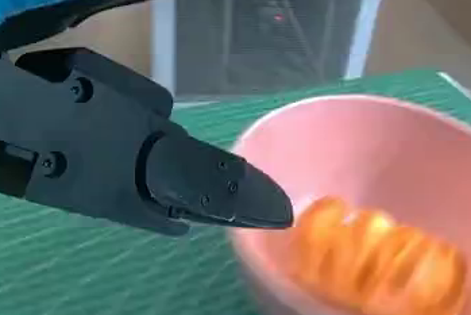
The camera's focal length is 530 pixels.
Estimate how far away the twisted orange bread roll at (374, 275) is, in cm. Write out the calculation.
Real size ≈ 6.4 cm
Endpoints: (358, 314), (397, 222)
Size in pixels = sqrt((397 - 358)^2 + (314 - 222)^2) = 100 px
Distance = focal length * real size / size in pixels = 530 * 6.4 / 100 = 33.9 cm
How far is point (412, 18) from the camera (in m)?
2.41
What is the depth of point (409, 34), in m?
2.27
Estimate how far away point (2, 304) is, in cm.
31.9
